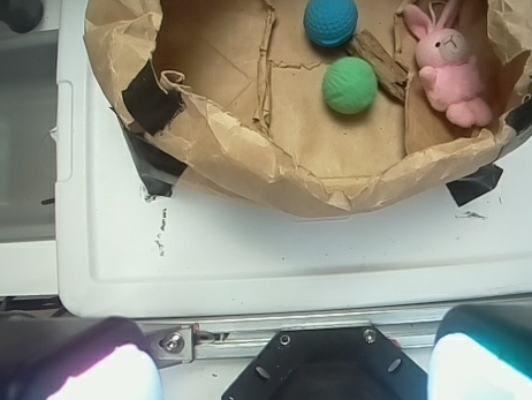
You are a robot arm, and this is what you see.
Estimate the distance from the camera to the crumpled paper bag. (Unit: mm) A rough figure will do. Answer: Approx. 169 mm
Not the length, the width: how wide is the green ball near (349, 84)? (Unit: mm) A rough figure will do. Answer: Approx. 40 mm
Please give distance of the blue ball near (332, 17) from the crumpled paper bag near (275, 173). (Unit: mm) A rough figure will do. Answer: Approx. 155 mm
Depth reading at the green ball near (349, 84)? (Unit: mm) A rough figure will do. Answer: Approx. 271 mm
